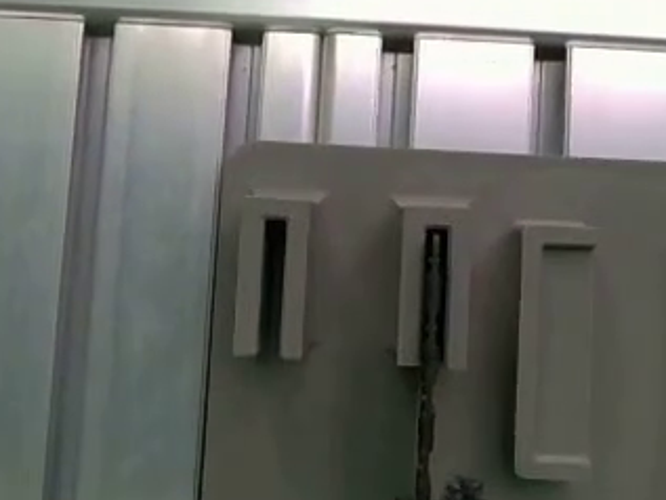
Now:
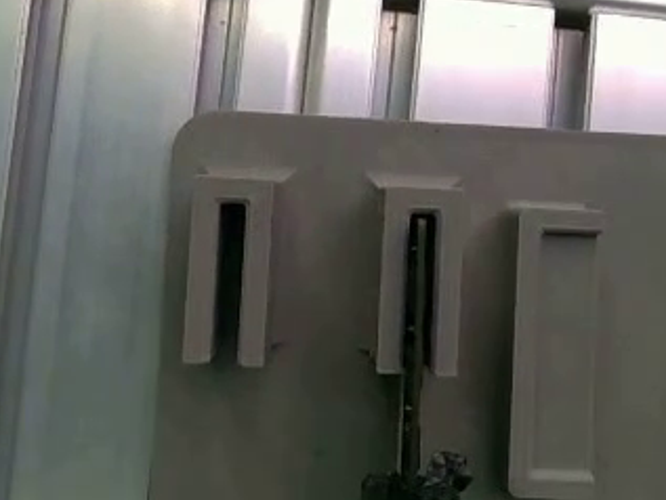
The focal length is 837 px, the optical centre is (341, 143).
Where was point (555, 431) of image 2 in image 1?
[548, 417]
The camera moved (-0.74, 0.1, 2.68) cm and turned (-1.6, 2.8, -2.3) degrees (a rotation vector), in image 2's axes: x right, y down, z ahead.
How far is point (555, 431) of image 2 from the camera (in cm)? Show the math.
Match in image 1: (548, 417)
Lens distortion: small
Without the rotation = (548, 417) rotated by (1.6, -2.8, 2.3) degrees = (493, 396)
Disparity in x = 493 - 555 = -62 px
Pixels from centre = 493 - 341 = 152 px
Depth = (focal length * move right - pixels from centre * move ahead) / disparity = (837 * (-0.74) - 152 * 2.68) / (-62) = (-619.38 - 407.36) / (-62) = -1026.74 / (-62) = 16.6 cm
